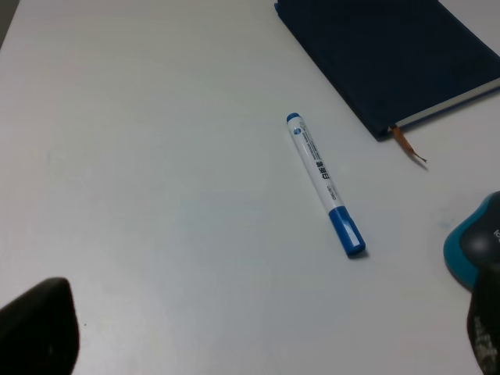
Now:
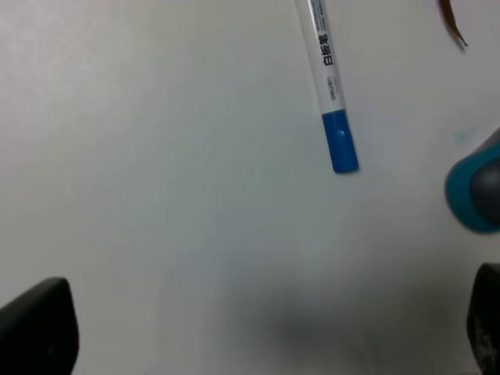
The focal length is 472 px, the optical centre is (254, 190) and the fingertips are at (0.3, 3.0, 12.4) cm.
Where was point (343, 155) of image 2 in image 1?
[351, 237]
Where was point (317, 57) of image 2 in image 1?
[317, 174]
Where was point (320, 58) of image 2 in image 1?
[319, 175]
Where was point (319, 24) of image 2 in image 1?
[315, 156]
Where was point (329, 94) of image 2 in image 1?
[330, 196]
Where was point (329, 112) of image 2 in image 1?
[332, 209]
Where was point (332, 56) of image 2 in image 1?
[328, 174]
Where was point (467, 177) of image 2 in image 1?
[458, 238]
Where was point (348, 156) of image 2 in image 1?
[355, 238]
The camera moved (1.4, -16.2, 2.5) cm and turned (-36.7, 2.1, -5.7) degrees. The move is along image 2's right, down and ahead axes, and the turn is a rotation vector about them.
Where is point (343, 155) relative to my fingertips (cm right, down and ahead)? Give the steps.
Same point in image 1: (351, 237)
Lens distortion: small
Without the rotation = (351, 237) rotated by (36.7, -2.1, 5.7) degrees = (357, -81)
Disparity in y = -81 - 155 = -236 px
Pixels from centre = -81 - 190 = -271 px
Depth = (focal length * move down - pixels from centre * move ahead) / disparity = (472 * (-16.2) - (-271) * 2.5) / (-236) = (-7646.4 - (-677.5)) / (-236) = -6968.9 / (-236) = 29.5 cm
Right of the camera = (x - centre x) * depth / focal length = (343 - 254) * 29.5 / 472 = 5.6 cm
Down from the camera = (y - centre y) * depth / focal length = (155 - 190) * 29.5 / 472 = -2.2 cm
Offset = (right, down, depth) - fingertips = (5.6, -2.2, 29.5) - (0.3, 3.0, 12.4) = (5.3, -5.2, 17.1) cm
Would the fingertips close on that exact spot? no
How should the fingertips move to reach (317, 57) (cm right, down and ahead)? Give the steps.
Same point in image 1: (317, 174)
Lens distortion: small
Without the rotation = (317, 174) rotated by (36.7, -2.1, 5.7) degrees = (333, -177)
Disparity in y = -177 - 57 = -234 px
Pixels from centre = -177 - 190 = -367 px
Depth = (focal length * move down - pixels from centre * move ahead) / disparity = (472 * (-16.2) - (-367) * 2.5) / (-234) = (-7646.4 - (-917.5)) / (-234) = -6728.9 / (-234) = 28.8 cm
Right of the camera = (x - centre x) * depth / focal length = (317 - 254) * 28.8 / 472 = 3.8 cm
Down from the camera = (y - centre y) * depth / focal length = (57 - 190) * 28.8 / 472 = -8.1 cm
Offset = (right, down, depth) - fingertips = (3.8, -8.1, 28.8) - (0.3, 3.0, 12.4) = (3.5, -11.1, 16.4) cm
Would the fingertips close on that exact spot? no
